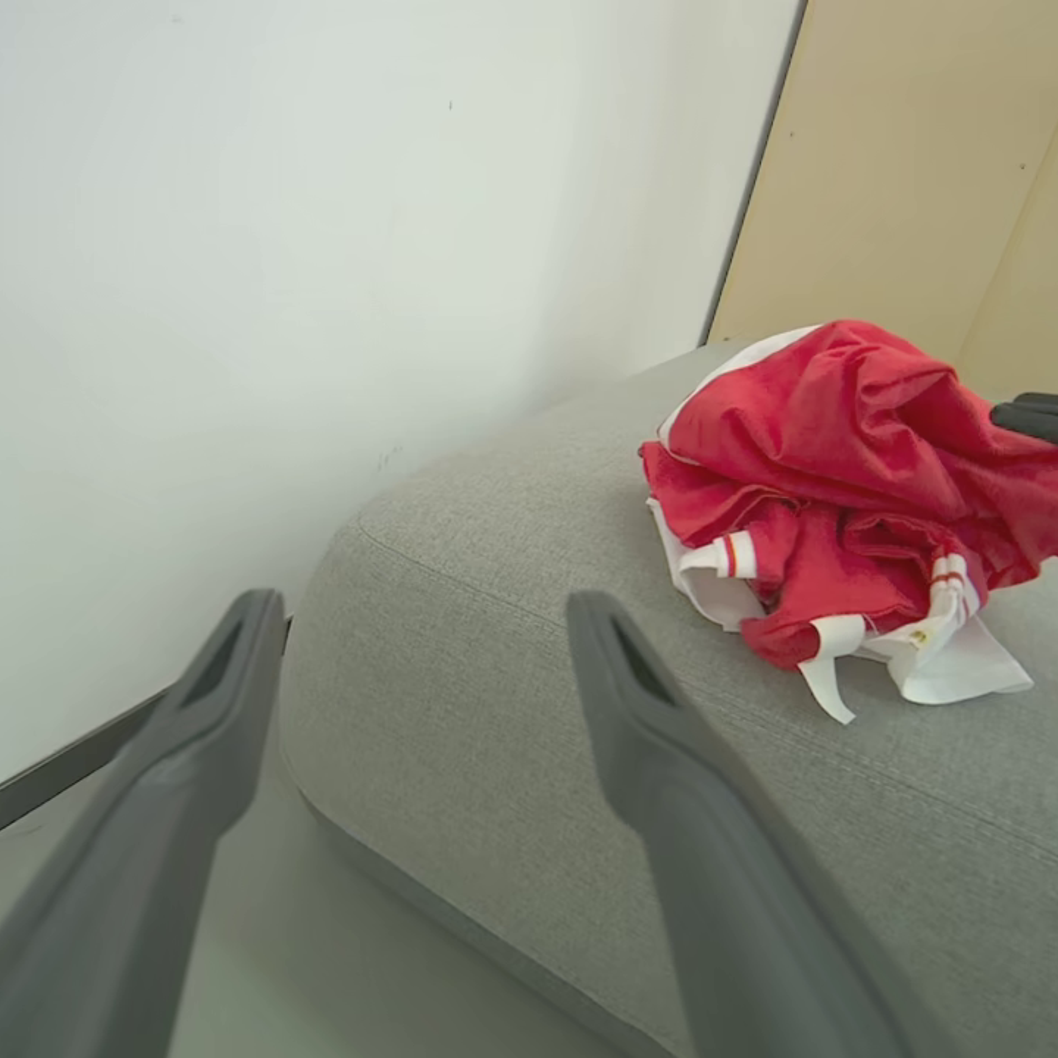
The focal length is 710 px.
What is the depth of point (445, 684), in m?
0.432
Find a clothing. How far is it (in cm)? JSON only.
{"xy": [854, 504], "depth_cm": 36.3}
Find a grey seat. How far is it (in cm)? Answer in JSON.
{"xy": [1030, 825], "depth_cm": 31.5}
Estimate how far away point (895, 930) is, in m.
0.328
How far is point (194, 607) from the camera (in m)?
0.737
